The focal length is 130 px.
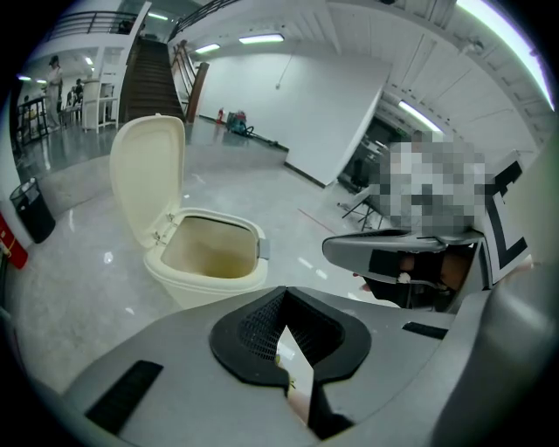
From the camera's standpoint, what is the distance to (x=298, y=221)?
1.23 meters

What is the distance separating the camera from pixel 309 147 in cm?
239.7

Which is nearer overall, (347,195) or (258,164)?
(258,164)

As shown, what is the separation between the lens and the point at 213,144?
123.0 cm

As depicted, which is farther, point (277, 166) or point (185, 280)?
point (277, 166)

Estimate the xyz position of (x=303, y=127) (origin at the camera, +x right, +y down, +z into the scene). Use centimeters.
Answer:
(43.2, -189.5, 228.1)

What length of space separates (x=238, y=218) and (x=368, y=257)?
1.098 ft

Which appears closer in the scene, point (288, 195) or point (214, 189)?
point (214, 189)

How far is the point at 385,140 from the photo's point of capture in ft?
10.68

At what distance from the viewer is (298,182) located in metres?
2.22

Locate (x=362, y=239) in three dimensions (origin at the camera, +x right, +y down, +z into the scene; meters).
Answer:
(0.072, 0.016, 0.107)

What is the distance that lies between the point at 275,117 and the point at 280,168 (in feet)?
4.04

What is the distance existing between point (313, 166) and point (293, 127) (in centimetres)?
91.1

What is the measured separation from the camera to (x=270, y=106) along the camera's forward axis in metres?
2.38

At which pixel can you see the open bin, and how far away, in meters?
(210, 257), 0.462 meters

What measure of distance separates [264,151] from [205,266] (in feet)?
6.51

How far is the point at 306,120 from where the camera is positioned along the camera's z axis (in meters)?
2.20

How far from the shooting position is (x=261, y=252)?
1.018 feet
